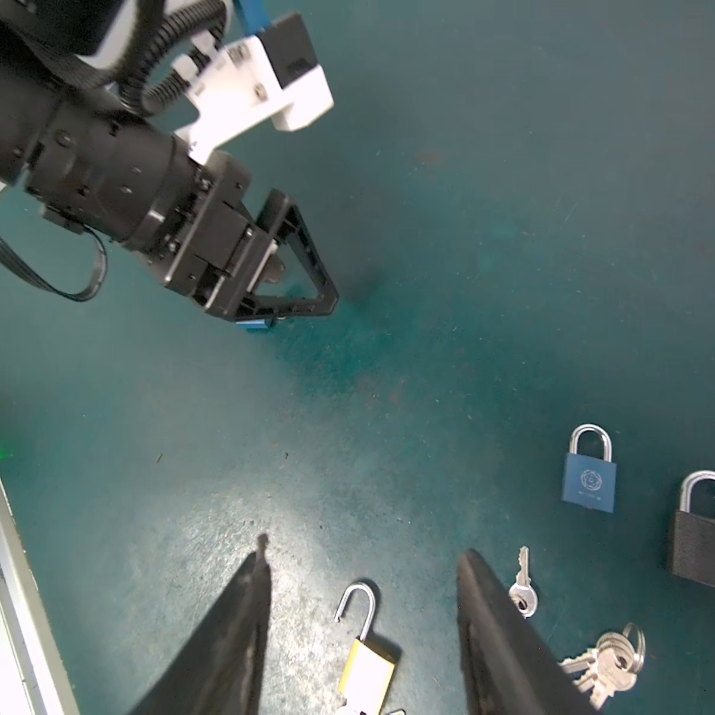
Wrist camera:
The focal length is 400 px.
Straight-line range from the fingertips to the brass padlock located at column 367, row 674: 15.9 centimeters.
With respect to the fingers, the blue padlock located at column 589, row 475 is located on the right.
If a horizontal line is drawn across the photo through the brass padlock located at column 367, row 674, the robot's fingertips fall above it.
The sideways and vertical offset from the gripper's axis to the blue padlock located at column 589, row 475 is 12.3 centimeters right and 6.8 centimeters down.
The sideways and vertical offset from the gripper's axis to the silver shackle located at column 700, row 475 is 17.3 centimeters right and 6.0 centimeters down.
